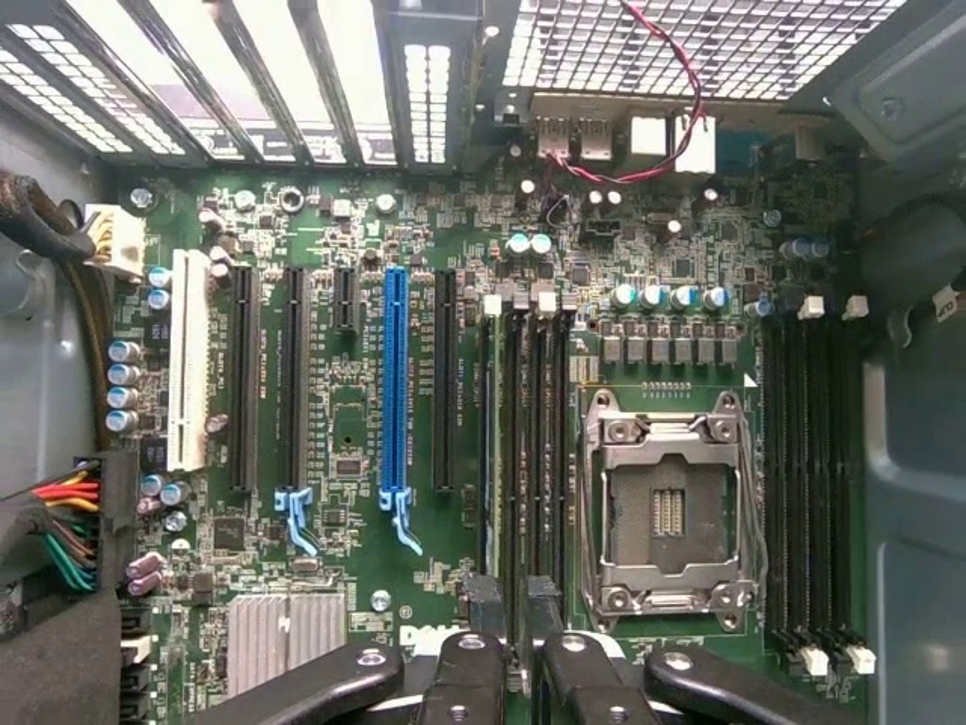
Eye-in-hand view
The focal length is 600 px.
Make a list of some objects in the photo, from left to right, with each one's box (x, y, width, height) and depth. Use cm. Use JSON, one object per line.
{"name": "multicolored wire bundle", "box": [32, 465, 68, 127], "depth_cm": 20.7}
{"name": "white power connector", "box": [85, 204, 61, 78], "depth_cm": 22.7}
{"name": "green motherboard", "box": [115, 159, 751, 564], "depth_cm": 25.3}
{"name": "silver heatsink", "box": [228, 594, 119, 102], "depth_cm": 23.7}

